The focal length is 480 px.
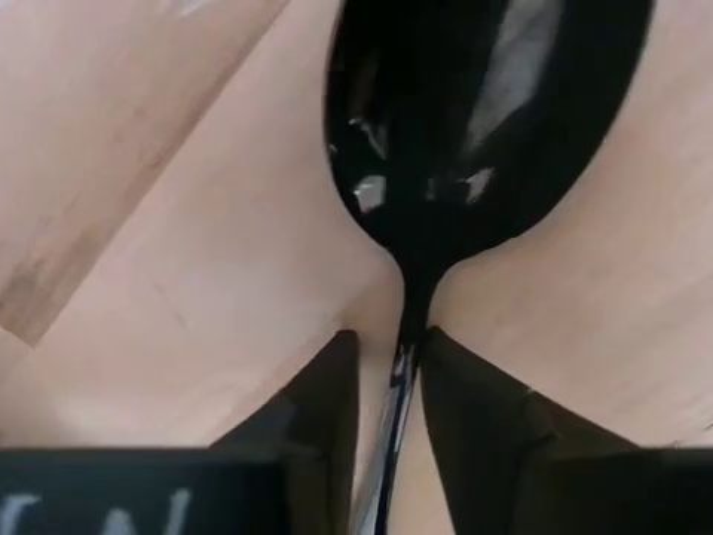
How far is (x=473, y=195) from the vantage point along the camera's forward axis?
3.25 inches

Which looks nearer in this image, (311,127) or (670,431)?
(311,127)

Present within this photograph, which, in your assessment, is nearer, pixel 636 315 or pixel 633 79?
pixel 633 79

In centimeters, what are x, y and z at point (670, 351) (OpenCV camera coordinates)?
(6.5, 1.7, 10.0)

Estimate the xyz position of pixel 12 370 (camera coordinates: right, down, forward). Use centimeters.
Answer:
(-8.2, 2.5, 11.1)

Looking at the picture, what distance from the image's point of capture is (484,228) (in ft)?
0.28

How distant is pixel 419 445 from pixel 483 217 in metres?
0.06

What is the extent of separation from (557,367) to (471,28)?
0.227ft

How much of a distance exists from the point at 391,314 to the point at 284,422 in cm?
3.6

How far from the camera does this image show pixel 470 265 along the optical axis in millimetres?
89

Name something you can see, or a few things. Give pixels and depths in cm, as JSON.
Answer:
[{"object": "black spoon", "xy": [479, 103], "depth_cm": 7.6}]

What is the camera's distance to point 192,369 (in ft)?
0.36

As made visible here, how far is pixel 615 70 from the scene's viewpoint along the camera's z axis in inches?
2.91

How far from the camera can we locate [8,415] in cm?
11.8

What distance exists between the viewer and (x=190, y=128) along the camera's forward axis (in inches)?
3.32

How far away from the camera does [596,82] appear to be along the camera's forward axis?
0.244 ft

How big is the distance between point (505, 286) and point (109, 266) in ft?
0.26
